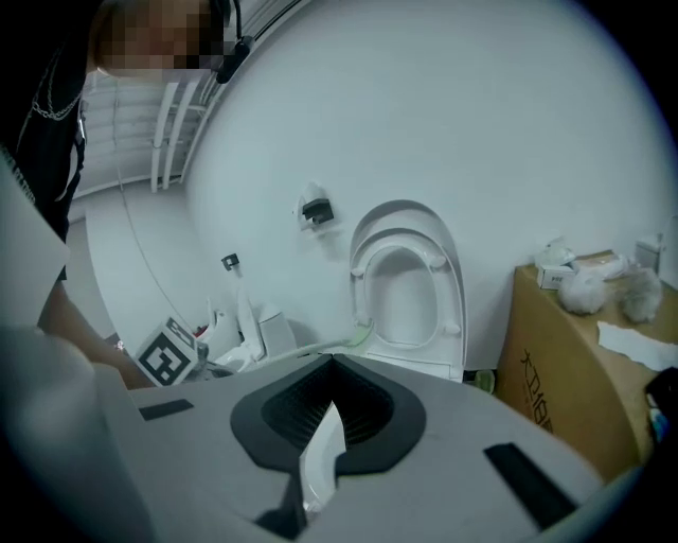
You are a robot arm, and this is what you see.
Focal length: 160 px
Q: What depth does the camera see the point at (289, 303) at?
A: 47.0 inches
Q: With the point at (342, 255) as zero, what's the depth of the point at (280, 249)?
A: 8.9 inches
Q: Please tell me the depth of the point at (319, 162) as seen from the camera.
A: 27.2 inches
Q: How far are the point at (319, 162) and the point at (230, 344) from each other?
A: 72.7 inches
